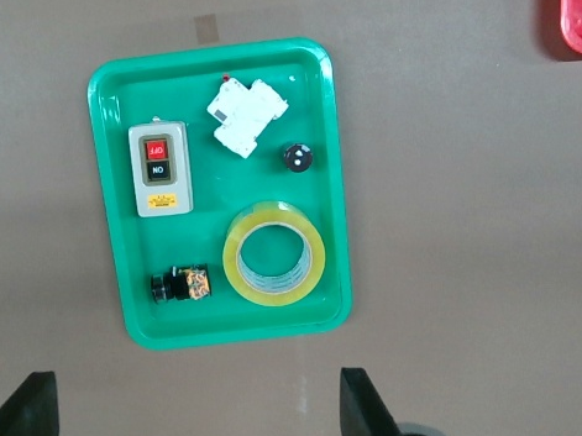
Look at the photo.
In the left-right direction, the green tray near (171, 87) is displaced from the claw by 5.8 cm to the left.
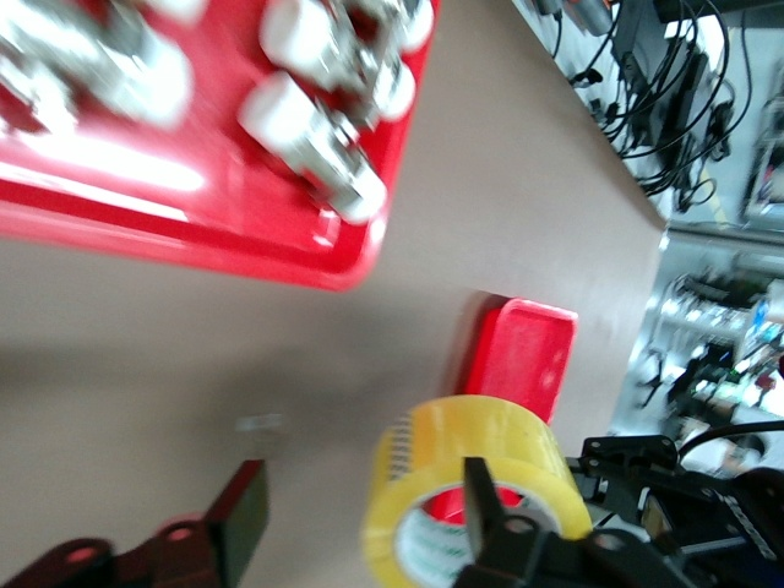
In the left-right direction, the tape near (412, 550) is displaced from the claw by 1.9 cm to the right.
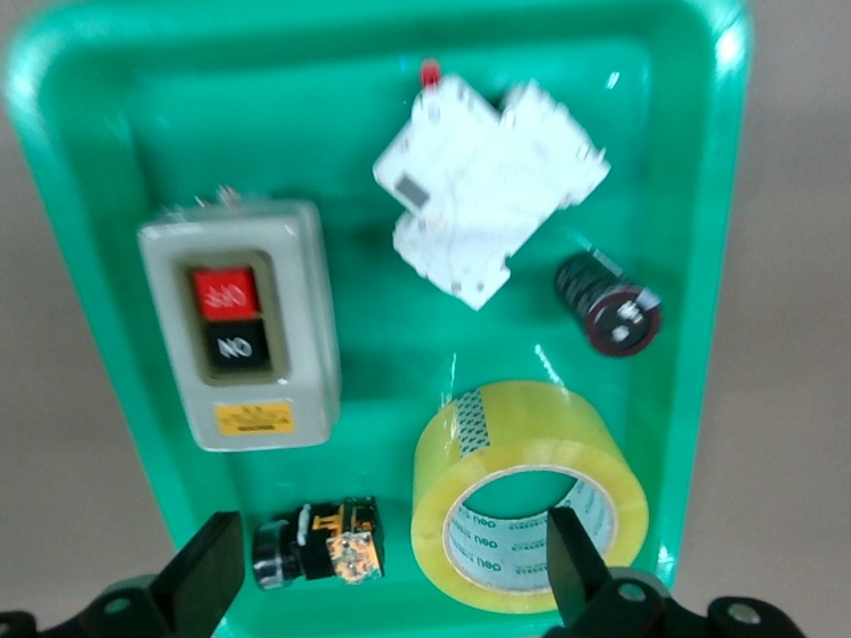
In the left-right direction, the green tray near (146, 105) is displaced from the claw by 10.4 cm to the left.
